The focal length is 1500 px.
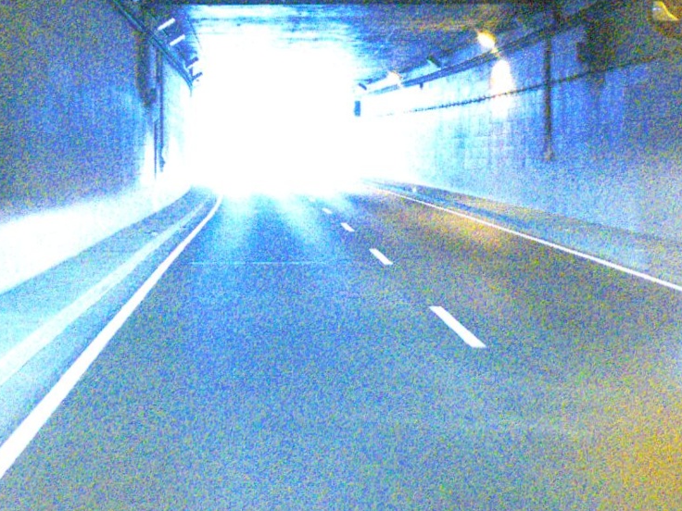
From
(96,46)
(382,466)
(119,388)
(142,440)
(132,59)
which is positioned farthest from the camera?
(132,59)

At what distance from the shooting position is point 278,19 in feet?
121

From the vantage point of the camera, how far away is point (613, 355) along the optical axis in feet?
38.6

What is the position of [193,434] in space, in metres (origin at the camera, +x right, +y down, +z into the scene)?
(-0.83, 0.95, 8.41)

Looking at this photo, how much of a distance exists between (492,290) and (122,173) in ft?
37.7

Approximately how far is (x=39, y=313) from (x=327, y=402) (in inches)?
175

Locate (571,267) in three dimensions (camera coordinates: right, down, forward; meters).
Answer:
(3.06, 0.15, 20.13)

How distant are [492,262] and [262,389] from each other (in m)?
11.6

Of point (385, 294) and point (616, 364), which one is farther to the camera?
point (385, 294)

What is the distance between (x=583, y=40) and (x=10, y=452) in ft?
72.6

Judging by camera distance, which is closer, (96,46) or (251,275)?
(251,275)

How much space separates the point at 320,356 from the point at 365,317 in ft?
8.84

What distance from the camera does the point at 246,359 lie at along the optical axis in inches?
449

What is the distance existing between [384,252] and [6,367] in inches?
538

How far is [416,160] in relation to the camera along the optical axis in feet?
193

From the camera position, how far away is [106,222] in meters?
24.1

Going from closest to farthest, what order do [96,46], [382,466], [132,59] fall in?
[382,466]
[96,46]
[132,59]

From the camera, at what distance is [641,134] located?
992 inches

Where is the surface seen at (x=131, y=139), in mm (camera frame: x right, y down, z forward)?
(-4032, -2129, 28569)

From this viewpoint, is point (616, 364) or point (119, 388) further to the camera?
point (616, 364)

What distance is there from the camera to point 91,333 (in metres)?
12.9

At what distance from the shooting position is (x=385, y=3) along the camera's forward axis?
105 feet

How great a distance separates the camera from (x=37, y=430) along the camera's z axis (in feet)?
27.3
